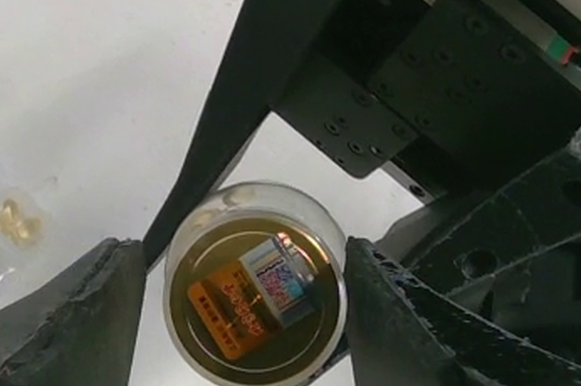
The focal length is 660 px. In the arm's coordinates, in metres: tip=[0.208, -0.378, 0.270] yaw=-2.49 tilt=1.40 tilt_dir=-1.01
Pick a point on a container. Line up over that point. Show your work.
Container: at (256, 291)
Going straight down, the gripper lands at: (239, 250)
Error right in the picture ≈ 0.002 m
Error up in the picture ≈ -0.011 m
Picture right, in the arm's axes = (cos(yaw), sin(yaw)) = (cos(-2.49), sin(-2.49)) = (-0.795, -0.606)
Picture up, in the arm's axes = (-sin(yaw), cos(yaw)) = (0.606, -0.795)
Move = error right · picture right + error up · picture up = 0.002 · (-0.795, -0.606) + (-0.011) · (0.606, -0.795) = (-0.008, 0.008) m
New position = tip + move = (0.208, -0.378) + (-0.008, 0.008) = (0.200, -0.370) m
Length of the move = √((-0.008)² + 0.008²) = 0.011 m
Lined up before moving (within 0.02 m)? 0.011 < 0.02, so yes
